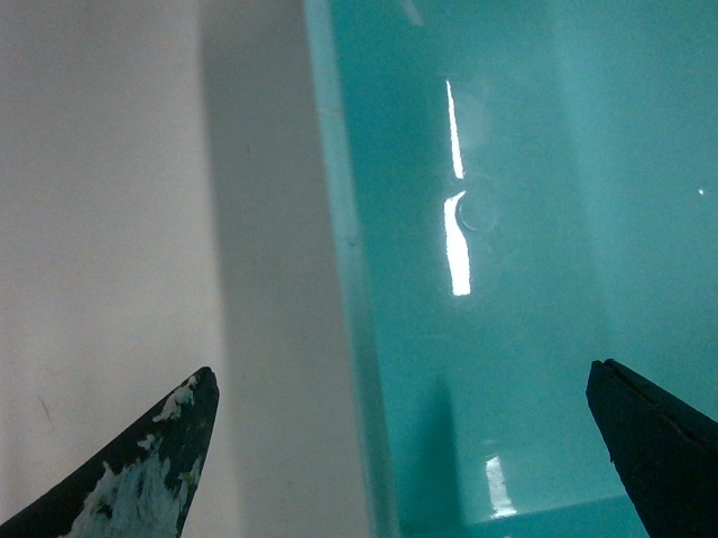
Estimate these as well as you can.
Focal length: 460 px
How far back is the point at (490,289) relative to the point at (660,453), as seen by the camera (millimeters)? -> 88
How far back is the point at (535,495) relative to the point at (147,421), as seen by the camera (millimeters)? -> 82
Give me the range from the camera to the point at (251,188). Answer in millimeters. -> 171
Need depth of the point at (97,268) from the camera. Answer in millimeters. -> 162
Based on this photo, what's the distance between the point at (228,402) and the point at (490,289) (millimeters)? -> 103
